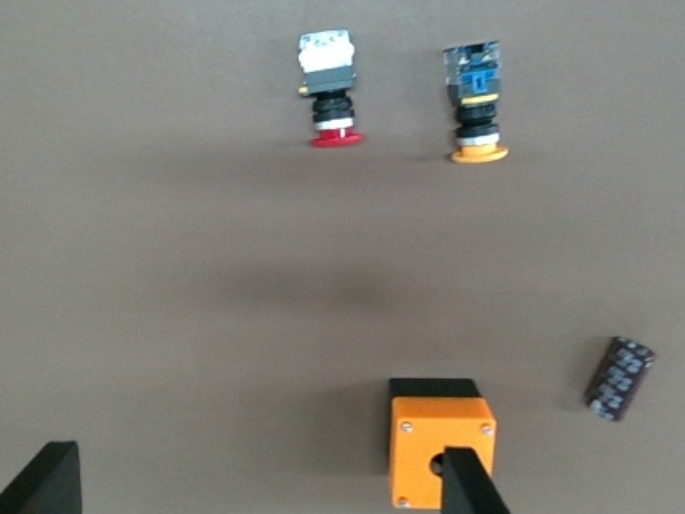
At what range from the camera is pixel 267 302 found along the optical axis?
493mm

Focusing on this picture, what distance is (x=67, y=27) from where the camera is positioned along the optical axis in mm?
426

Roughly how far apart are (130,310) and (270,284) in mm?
116

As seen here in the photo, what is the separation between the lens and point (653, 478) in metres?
0.55

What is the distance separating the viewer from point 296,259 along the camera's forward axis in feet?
1.58

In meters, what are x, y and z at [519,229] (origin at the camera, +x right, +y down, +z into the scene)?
(0.136, -0.022, 0.482)

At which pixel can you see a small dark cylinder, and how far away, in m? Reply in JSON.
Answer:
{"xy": [620, 379], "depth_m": 0.498}

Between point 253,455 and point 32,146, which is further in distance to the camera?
point 253,455

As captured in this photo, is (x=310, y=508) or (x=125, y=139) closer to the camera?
(x=125, y=139)

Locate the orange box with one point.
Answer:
(441, 446)

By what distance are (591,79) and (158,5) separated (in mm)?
315

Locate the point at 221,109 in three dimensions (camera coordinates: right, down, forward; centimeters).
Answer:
(-8.9, -10.9, 44.7)

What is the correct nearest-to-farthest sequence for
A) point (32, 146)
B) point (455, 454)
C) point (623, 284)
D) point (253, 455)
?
1. point (455, 454)
2. point (32, 146)
3. point (623, 284)
4. point (253, 455)

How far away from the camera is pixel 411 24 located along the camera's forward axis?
1.428ft

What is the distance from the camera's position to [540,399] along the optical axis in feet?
1.73

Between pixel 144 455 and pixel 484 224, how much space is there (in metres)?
0.35

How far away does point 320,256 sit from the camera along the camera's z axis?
48.3 centimetres

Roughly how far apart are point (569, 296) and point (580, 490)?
7.23 inches

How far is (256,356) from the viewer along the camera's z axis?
1.662 feet
